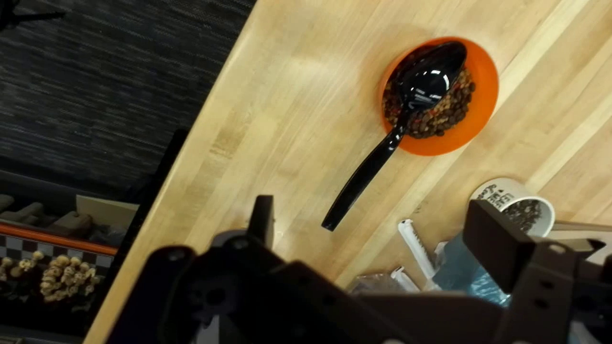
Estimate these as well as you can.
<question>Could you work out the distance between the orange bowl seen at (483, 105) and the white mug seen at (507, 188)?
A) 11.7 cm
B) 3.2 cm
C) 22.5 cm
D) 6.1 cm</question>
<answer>A</answer>
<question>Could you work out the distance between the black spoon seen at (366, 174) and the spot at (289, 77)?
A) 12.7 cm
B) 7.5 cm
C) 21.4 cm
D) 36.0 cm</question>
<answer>A</answer>
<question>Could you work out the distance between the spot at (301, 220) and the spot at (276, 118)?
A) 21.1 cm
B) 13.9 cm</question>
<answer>B</answer>
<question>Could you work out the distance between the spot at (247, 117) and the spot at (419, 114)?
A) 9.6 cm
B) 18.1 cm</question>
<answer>B</answer>
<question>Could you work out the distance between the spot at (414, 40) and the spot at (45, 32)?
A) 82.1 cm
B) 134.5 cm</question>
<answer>B</answer>
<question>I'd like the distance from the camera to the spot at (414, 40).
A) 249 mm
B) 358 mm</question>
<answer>B</answer>
